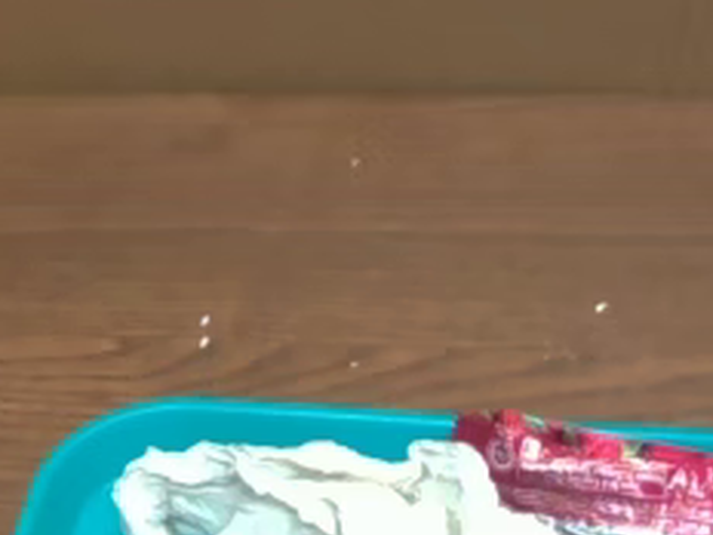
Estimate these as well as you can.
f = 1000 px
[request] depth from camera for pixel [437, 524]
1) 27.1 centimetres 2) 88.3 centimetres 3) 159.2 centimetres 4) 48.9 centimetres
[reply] 1
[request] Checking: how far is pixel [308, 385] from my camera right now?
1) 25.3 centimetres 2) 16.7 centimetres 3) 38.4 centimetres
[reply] 3
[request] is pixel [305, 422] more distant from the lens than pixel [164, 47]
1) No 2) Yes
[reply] 1
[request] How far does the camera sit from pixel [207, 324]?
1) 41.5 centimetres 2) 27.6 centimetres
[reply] 1
